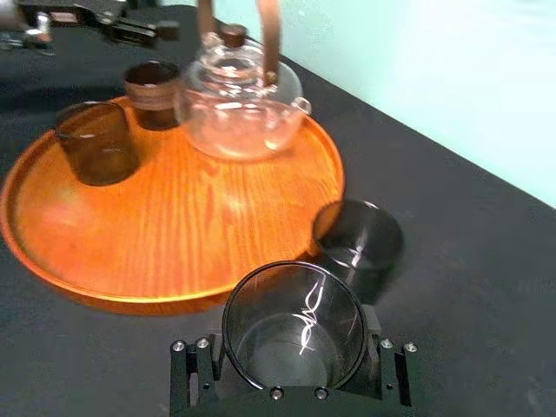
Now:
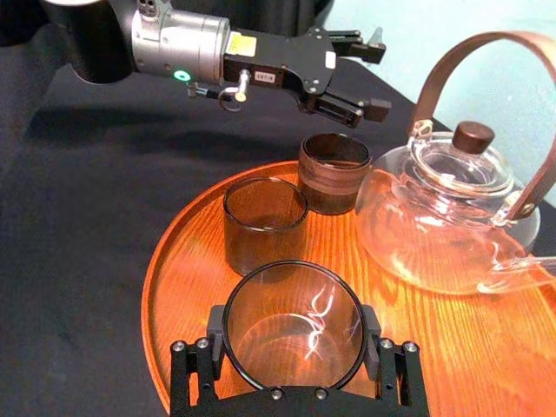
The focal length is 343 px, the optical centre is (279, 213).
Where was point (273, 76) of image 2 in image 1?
[71, 14]
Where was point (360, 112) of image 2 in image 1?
[153, 33]
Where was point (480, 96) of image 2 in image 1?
[283, 14]
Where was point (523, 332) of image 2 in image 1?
[306, 169]
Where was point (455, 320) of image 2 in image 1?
[260, 173]
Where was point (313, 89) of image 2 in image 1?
[106, 20]
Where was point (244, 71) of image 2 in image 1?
[40, 13]
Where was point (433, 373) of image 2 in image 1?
[241, 206]
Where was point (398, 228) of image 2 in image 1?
[202, 117]
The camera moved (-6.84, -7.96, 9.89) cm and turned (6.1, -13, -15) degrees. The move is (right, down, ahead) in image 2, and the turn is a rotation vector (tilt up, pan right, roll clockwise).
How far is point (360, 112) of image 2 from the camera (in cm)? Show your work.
In image 1: (153, 33)
Lens distortion: small
With the camera's turn undone = (153, 33) rotated by (-6.1, 13, 15) degrees = (280, 69)
Parallax in x = 280 - 360 = -80 px
Pixels from centre = 280 - 279 = 1 px
Depth = (focal length * move right - pixels from centre * move ahead) / parallax = (343 * (-6.84) - 1 * 9.89) / (-80) = (-2346.12 - 9.89) / (-80) = -2356.01 / (-80) = 29.5 cm
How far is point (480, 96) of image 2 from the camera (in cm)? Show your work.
In image 1: (283, 14)
Lens distortion: small
With the camera's turn undone = (283, 14) rotated by (-6.1, 13, 15) degrees = (406, 70)
Parallax in x = 406 - 480 = -74 px
Pixels from centre = 406 - 279 = 127 px
Depth = (focal length * move right - pixels from centre * move ahead) / parallax = (343 * (-6.84) - 127 * 9.89) / (-74) = (-2346.12 - 1256.03) / (-74) = -3602.15 / (-74) = 48.7 cm
